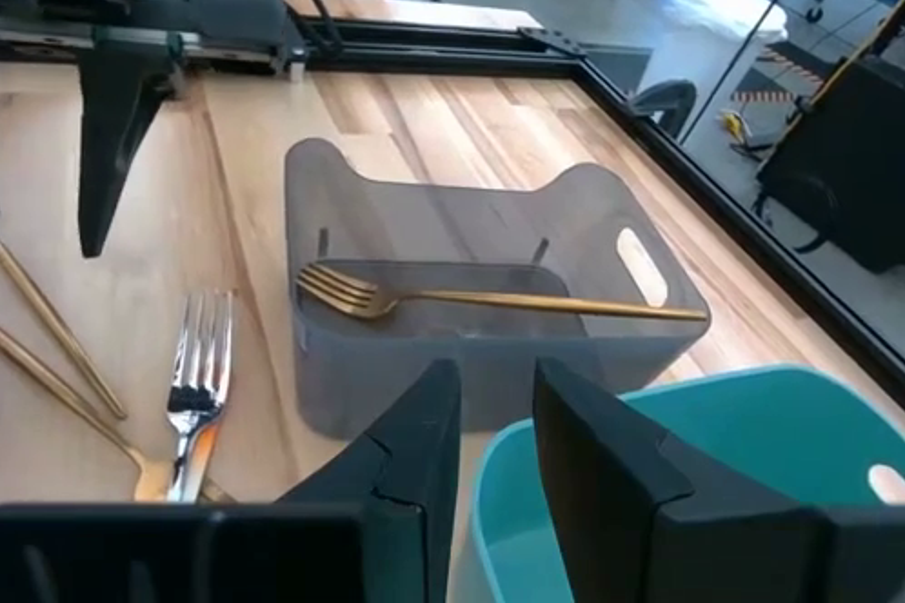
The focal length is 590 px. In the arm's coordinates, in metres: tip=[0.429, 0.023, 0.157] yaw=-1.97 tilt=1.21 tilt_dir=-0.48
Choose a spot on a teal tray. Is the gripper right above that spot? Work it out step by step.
Teal tray: at (778, 436)
Where the gripper would land: below the picture
Gap right in the picture ≈ 0.183 m
Gap up in the picture ≈ 0.094 m
Picture right, in the arm's axes = (cos(yaw), sin(yaw)) = (cos(-1.97), sin(-1.97)) = (-0.389, -0.921)
Picture up, in the arm's axes = (-sin(yaw), cos(yaw)) = (0.921, -0.389)
Move = gap right × picture right + gap up × picture up = 0.183 × (-0.389, -0.921) + 0.094 × (0.921, -0.389) = (0.015, -0.205) m
Goal = tip + move = (0.429, 0.023) + (0.015, -0.205) = (0.444, -0.182) m
Distance to move = √(0.015² + (-0.205)²) = 0.206 m
Lined up (within 0.02 m)? 0.206 ≥ 0.02, so no
